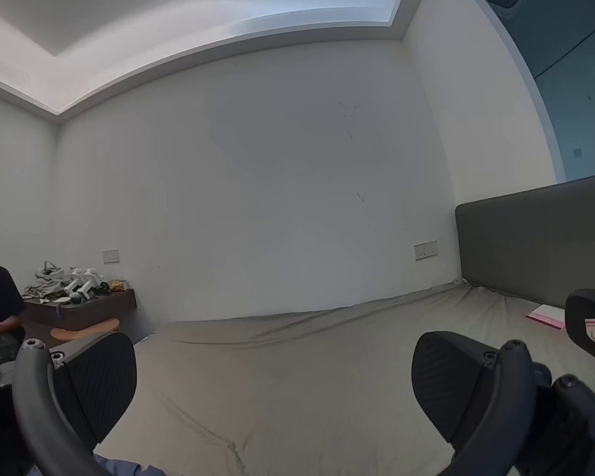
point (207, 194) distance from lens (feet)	4.8
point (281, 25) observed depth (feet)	4.4
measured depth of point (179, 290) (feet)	4.9
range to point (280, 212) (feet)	4.8
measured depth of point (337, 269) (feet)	4.8
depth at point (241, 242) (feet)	4.8
